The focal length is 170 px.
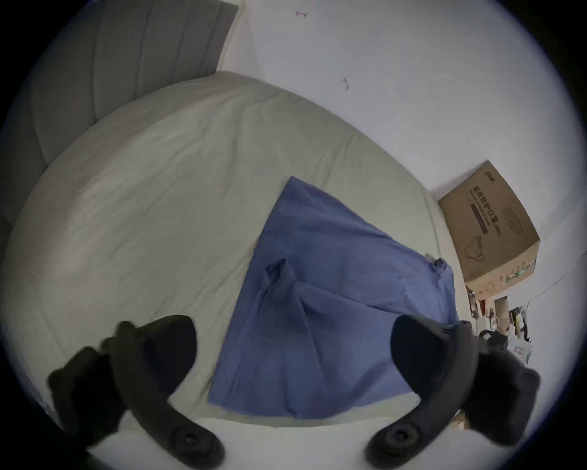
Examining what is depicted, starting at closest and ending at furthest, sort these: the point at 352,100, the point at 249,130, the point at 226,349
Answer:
the point at 226,349 < the point at 249,130 < the point at 352,100

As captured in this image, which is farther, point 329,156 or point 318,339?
point 329,156

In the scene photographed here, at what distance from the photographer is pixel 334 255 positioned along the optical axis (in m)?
0.257

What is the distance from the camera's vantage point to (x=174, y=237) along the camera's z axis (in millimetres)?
174

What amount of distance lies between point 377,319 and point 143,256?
328 millimetres

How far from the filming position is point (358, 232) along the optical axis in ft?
1.014

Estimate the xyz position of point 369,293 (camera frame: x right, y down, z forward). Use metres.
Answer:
(0.119, 0.091, 0.248)

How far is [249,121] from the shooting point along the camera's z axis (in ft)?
1.141

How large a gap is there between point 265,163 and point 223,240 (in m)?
0.171

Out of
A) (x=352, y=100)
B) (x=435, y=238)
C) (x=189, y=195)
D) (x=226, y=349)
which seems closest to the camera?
(x=226, y=349)

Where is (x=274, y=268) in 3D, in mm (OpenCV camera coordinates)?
(-24, 39, 208)

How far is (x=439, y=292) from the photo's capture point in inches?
14.39

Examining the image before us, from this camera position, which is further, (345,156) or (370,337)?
(345,156)

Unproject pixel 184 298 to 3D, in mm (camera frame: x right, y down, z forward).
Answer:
(-114, 65, 151)

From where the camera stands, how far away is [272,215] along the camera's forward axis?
0.246m

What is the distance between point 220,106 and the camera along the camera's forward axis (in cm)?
34.1

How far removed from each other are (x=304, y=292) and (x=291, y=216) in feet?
0.375

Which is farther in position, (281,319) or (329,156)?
(329,156)

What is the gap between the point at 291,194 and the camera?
28.2 centimetres

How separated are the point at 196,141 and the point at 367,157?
536mm

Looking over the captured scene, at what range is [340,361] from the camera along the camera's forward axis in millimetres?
177

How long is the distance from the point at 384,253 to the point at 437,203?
0.934 meters

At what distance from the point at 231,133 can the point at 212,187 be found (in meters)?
0.158
